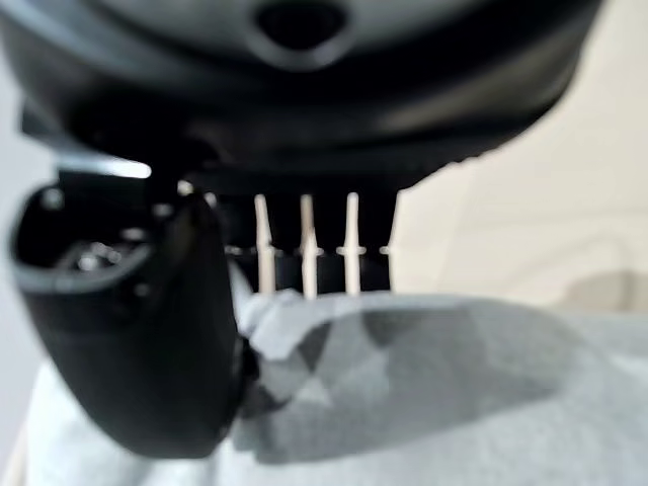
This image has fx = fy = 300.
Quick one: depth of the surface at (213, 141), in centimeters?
5.8 centimeters
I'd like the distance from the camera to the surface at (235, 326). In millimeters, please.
91 millimeters
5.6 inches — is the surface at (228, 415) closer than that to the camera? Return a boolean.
True
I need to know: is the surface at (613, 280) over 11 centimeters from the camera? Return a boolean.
True
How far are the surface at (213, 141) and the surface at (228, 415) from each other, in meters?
0.077 meters
